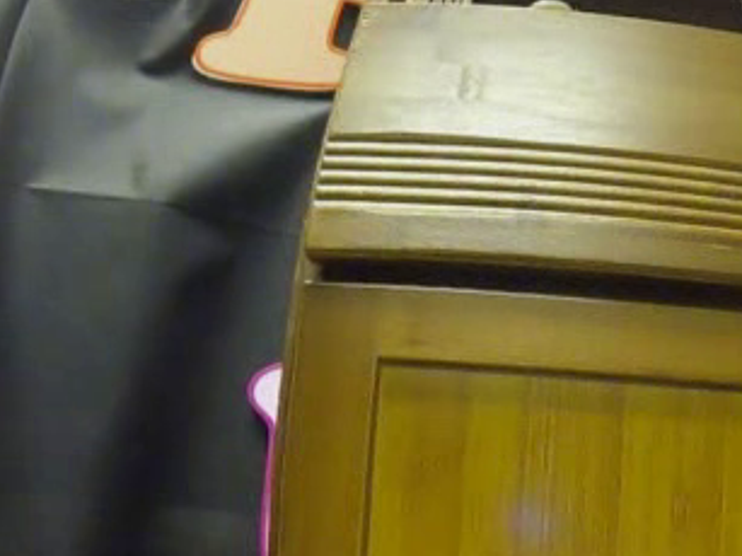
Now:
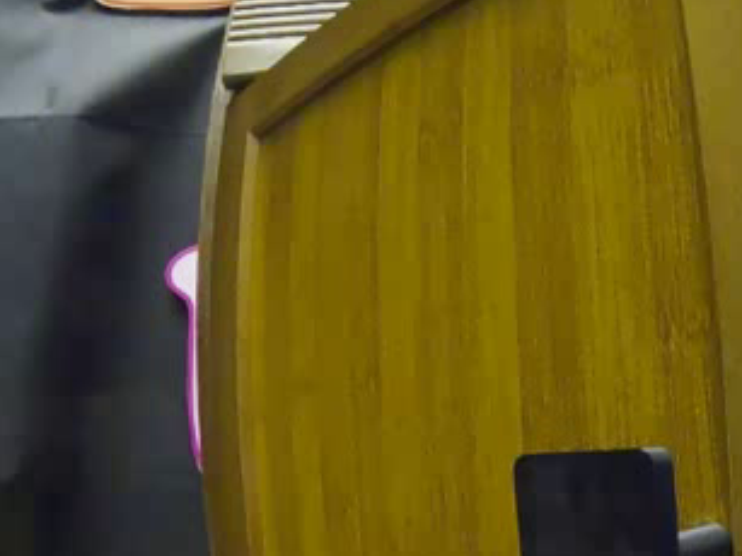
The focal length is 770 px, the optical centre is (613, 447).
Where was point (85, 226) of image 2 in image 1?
[166, 324]
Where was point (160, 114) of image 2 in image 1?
[254, 208]
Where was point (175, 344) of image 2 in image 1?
[251, 466]
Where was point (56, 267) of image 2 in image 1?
[134, 367]
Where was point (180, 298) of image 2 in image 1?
[260, 417]
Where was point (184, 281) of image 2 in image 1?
[266, 400]
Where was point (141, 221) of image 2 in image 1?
[227, 323]
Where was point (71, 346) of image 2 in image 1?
[144, 452]
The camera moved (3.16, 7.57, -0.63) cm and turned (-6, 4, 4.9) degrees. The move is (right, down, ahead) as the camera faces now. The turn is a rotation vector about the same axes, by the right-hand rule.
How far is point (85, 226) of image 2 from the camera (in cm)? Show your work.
Match in image 1: (166, 324)
Lens distortion: too large to triangulate
Depth by eye ≈ 50.8 cm
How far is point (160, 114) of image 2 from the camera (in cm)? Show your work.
Match in image 1: (254, 208)
Lens distortion: too large to triangulate
Depth by eye ≈ 54.2 cm
